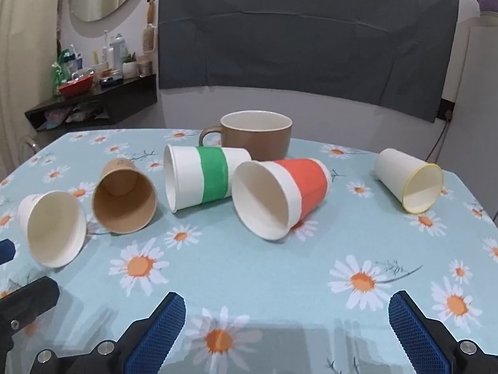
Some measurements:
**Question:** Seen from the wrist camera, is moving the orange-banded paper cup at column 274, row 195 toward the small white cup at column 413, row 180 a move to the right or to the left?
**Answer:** right

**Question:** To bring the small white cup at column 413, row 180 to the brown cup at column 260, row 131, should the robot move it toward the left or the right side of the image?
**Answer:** left

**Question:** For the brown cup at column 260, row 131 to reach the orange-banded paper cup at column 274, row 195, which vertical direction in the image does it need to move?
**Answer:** down

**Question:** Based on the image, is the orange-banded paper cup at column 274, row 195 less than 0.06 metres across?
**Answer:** No.

